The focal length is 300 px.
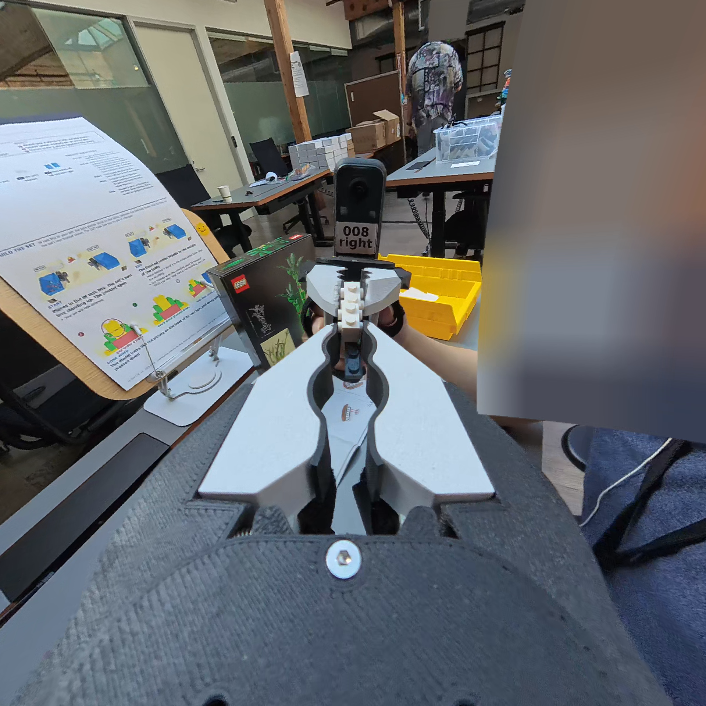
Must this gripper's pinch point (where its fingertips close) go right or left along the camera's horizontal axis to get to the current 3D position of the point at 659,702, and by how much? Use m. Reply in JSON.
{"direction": "right", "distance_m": 0.041}

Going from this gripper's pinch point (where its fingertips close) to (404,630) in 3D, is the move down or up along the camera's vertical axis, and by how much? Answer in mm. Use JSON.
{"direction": "down", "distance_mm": 54}

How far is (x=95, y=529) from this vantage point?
1.541 ft

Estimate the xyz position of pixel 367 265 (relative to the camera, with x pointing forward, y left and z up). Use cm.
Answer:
(25.2, -1.2, 7.4)

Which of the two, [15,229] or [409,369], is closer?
[409,369]

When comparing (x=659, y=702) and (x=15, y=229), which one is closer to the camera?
(x=659, y=702)

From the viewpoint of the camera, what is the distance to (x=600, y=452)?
310 mm

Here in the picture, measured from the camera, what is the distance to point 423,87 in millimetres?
2530

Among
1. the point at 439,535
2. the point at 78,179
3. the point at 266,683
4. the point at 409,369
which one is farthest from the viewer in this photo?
the point at 78,179

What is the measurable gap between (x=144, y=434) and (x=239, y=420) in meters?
0.65

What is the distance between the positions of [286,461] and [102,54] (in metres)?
5.34

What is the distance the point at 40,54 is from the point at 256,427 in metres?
5.11

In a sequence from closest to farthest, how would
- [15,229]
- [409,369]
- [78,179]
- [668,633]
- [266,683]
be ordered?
[266,683] → [409,369] → [668,633] → [15,229] → [78,179]

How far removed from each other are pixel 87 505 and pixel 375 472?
0.65 m

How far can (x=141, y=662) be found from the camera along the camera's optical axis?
0.04 m

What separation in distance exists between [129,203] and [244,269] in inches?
9.12

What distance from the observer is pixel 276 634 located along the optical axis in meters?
0.04

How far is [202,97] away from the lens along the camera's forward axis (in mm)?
4267

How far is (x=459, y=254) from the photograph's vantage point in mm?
2151

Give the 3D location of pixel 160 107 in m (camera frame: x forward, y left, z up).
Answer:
(3.834, 2.496, 3.182)

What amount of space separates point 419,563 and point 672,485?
30.2 cm

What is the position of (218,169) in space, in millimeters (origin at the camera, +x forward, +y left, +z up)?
(4665, 2111, 2893)

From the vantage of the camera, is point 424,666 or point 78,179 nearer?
point 424,666

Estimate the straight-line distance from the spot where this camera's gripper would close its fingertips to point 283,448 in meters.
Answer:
0.09

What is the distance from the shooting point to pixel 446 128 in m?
1.82

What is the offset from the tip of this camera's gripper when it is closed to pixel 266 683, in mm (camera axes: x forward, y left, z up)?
(-114, 11, -57)

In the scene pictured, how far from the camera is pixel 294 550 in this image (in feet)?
0.17
